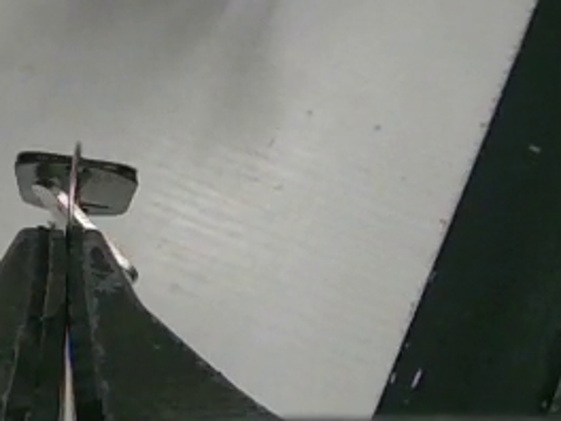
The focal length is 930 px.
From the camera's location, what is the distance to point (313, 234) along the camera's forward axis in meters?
0.387

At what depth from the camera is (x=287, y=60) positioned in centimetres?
39.2

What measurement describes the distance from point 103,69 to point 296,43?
0.082 metres

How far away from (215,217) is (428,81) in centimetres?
10.5

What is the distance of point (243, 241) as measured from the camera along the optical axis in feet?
1.253

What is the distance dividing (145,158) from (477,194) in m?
0.136

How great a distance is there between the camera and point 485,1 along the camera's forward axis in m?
0.410

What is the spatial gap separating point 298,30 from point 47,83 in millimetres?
108

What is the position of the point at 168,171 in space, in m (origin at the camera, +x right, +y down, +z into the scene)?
(-0.046, -0.016, 0.379)

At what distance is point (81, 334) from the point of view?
97mm

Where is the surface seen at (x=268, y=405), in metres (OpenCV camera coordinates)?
(-0.006, 0.076, 0.377)

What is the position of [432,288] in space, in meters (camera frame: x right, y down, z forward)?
(0.058, 0.030, 0.394)

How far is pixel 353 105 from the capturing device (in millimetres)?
395

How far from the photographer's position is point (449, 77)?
0.403m

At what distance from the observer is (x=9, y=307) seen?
0.341ft

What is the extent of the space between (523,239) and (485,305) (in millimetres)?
31

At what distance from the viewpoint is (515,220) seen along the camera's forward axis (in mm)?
403

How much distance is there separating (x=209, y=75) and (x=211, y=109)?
0.57 inches
